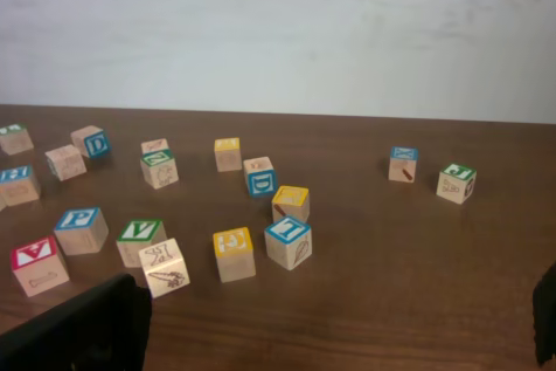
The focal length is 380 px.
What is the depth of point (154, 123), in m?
0.61
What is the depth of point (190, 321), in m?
0.29
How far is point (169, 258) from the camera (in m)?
0.31
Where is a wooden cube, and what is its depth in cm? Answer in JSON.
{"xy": [161, 260], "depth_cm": 30.6}
